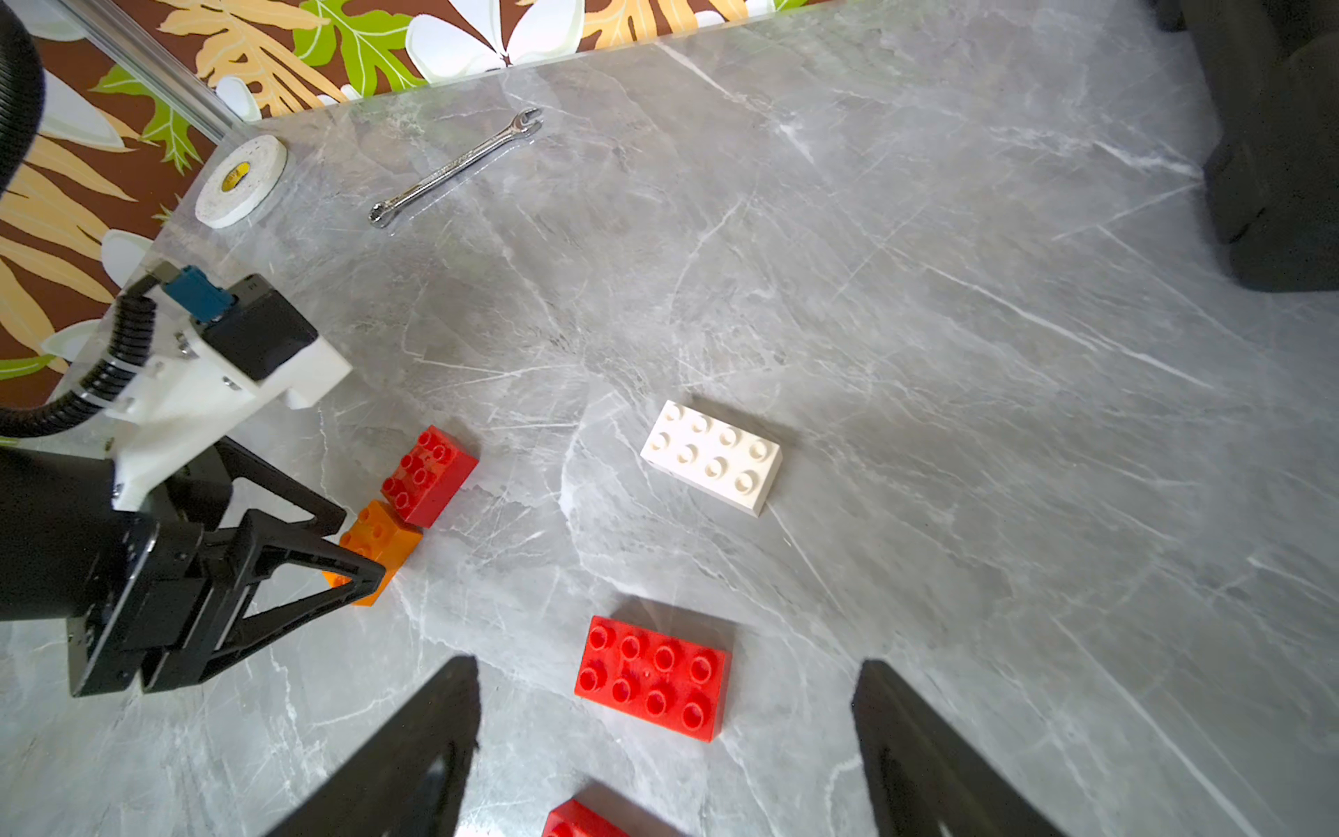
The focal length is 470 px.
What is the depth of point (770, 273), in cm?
28.4
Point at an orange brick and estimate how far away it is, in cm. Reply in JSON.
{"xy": [383, 538], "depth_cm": 27.3}
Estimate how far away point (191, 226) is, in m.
0.547
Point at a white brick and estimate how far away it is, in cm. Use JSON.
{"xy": [699, 448], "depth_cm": 23.4}
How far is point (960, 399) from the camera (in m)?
0.225
